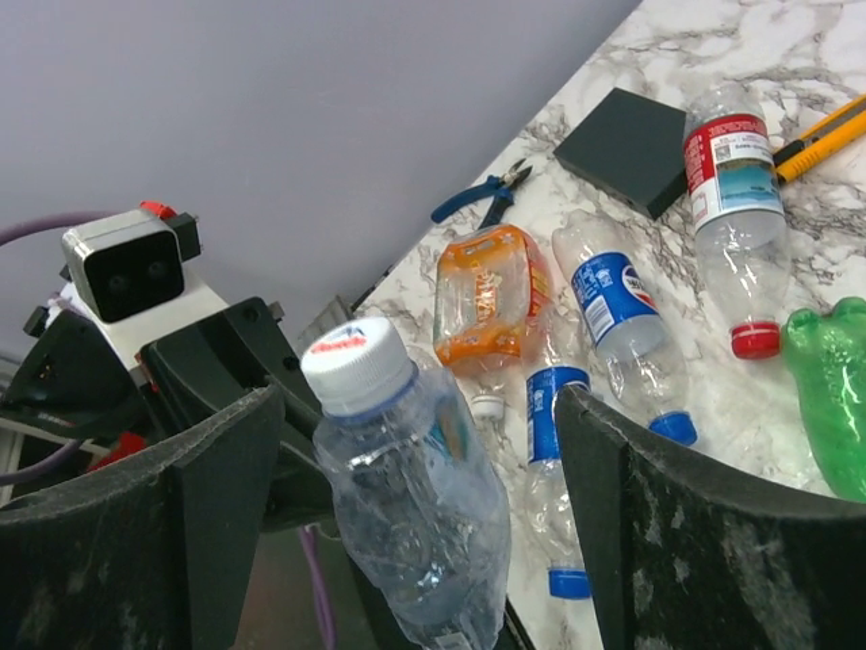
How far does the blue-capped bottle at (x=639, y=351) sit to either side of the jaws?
16.3 centimeters to the right
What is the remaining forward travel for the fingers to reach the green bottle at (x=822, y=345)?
11.5 centimeters
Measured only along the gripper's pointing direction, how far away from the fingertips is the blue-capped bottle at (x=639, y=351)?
17.0 centimeters
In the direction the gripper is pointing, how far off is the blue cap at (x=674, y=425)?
10.7 centimeters
